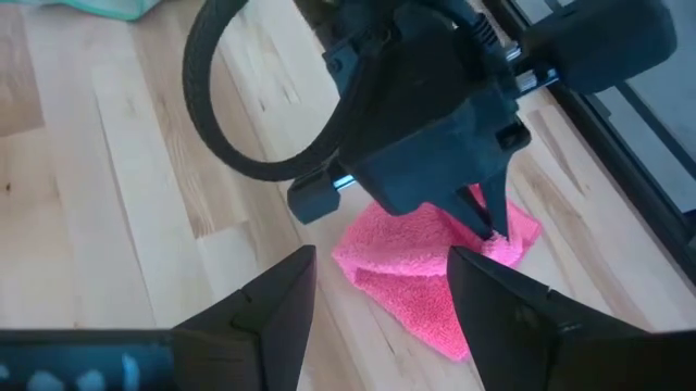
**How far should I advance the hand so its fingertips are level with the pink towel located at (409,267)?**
0.116 m.

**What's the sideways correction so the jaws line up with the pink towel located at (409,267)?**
Right: 0.030 m.

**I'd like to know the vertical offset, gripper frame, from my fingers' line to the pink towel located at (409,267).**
Down: 0.075 m.

